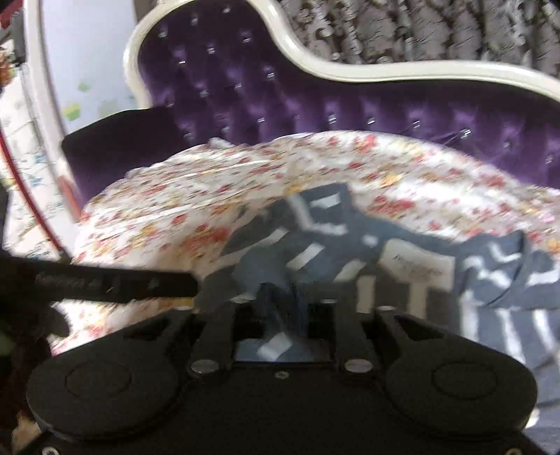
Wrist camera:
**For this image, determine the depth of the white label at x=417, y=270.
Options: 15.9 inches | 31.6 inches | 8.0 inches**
8.0 inches

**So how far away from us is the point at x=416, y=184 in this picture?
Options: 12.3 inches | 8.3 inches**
12.3 inches

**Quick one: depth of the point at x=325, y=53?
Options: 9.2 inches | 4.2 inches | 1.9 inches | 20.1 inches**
20.1 inches

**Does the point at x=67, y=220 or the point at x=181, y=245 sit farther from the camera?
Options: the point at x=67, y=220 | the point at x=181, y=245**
the point at x=67, y=220

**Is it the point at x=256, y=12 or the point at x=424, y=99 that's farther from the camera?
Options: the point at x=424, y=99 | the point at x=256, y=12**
the point at x=256, y=12

